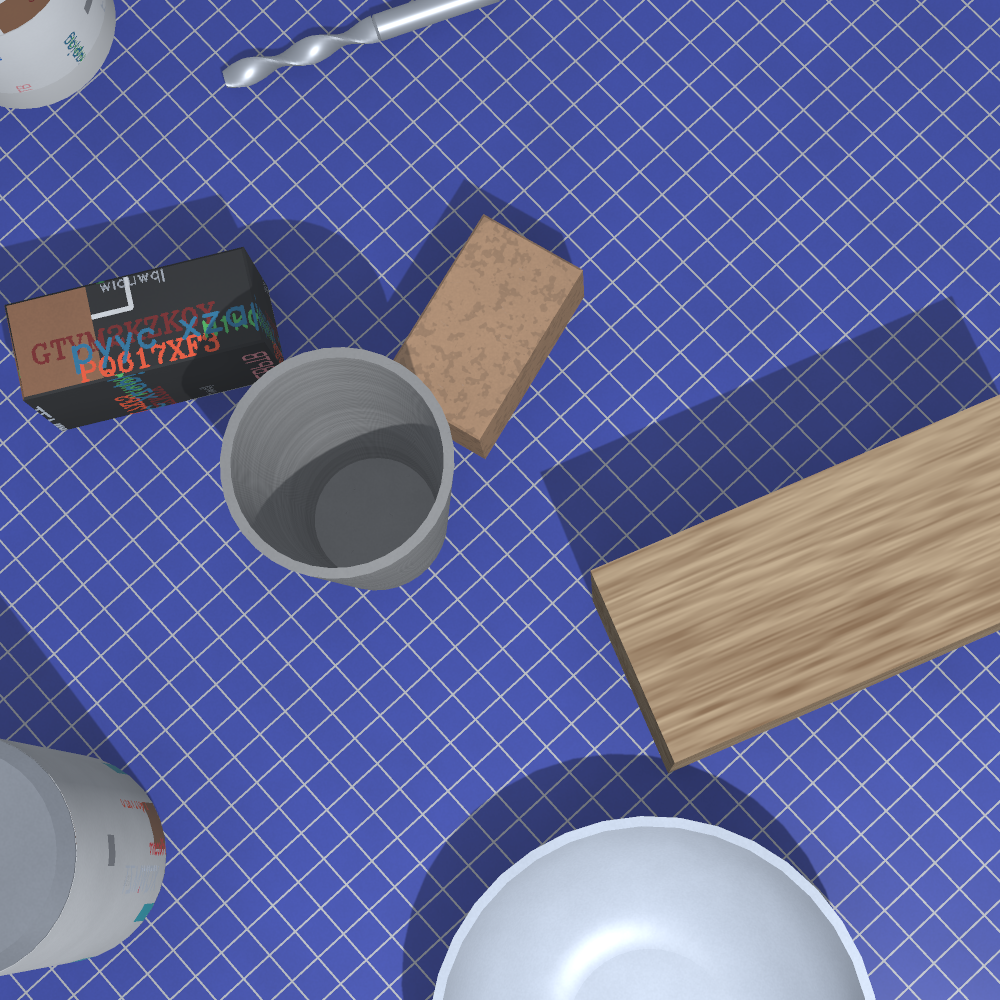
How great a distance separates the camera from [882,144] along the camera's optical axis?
2.281 feet

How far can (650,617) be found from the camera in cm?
59.9

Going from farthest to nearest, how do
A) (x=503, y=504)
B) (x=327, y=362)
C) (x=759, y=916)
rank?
1. (x=503, y=504)
2. (x=759, y=916)
3. (x=327, y=362)

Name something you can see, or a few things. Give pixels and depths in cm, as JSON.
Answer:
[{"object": "box", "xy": [144, 339], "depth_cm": 64.7}]

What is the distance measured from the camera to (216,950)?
66.1 centimetres

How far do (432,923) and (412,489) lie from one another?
0.461 ft

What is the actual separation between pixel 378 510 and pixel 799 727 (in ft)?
0.505

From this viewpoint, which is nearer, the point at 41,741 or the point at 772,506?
the point at 772,506

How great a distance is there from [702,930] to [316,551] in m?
0.171

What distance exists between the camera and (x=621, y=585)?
23.68 inches

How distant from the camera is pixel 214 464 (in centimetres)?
68.9

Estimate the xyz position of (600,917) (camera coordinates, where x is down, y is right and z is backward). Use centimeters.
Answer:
(13.2, 3.2, -65.0)

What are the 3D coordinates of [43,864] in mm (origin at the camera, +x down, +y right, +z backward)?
(97, -121, -547)

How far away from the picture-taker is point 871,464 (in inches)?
23.77

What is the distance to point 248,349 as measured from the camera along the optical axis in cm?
65.0

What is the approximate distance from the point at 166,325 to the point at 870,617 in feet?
0.772

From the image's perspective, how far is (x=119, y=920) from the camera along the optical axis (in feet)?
2.047

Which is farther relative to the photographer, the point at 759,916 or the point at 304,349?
the point at 304,349
